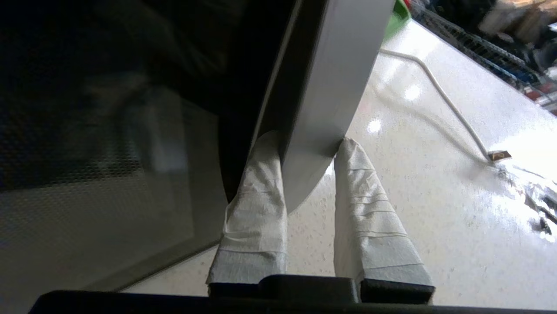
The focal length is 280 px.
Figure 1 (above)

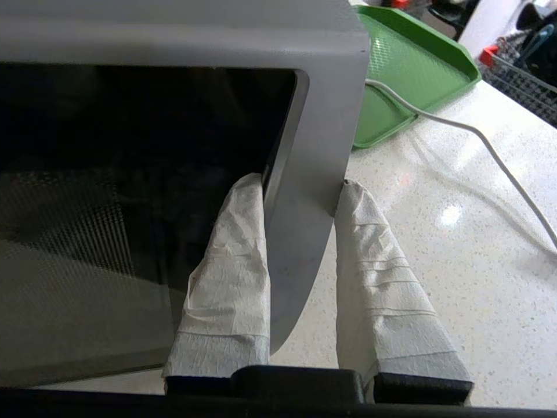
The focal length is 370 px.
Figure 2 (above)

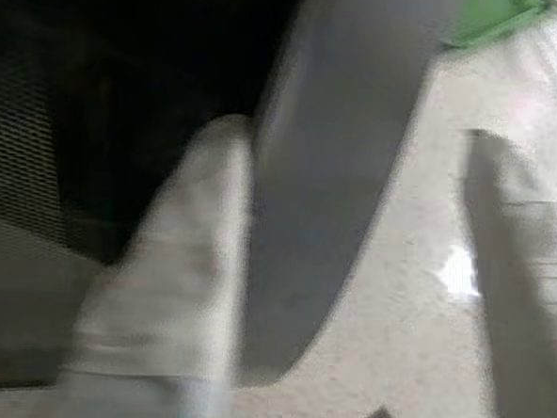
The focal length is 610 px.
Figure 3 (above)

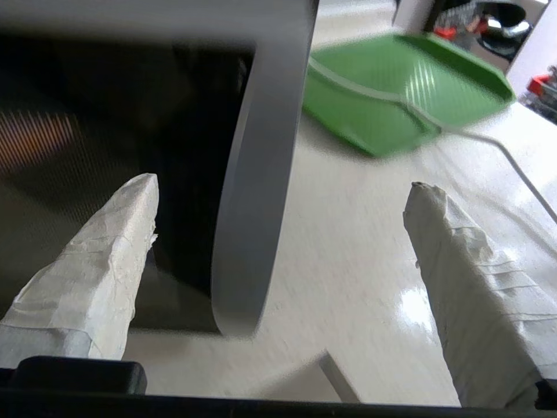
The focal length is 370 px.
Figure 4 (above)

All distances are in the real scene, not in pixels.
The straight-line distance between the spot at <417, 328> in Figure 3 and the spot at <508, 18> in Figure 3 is 0.321 m.
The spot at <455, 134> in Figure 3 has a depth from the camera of 0.428 m.
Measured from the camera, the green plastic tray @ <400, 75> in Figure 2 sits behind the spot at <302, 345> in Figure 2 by 0.329 m.
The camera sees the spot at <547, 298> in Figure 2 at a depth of 0.417 m.
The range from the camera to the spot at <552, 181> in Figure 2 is 0.545 m.
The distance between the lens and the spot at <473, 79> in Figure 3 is 0.467 m.
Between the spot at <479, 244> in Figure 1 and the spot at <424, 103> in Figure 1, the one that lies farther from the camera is the spot at <424, 103> in Figure 1.
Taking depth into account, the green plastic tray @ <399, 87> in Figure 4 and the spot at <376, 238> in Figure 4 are 0.366 m apart.
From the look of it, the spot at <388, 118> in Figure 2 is 0.558 m from the camera.
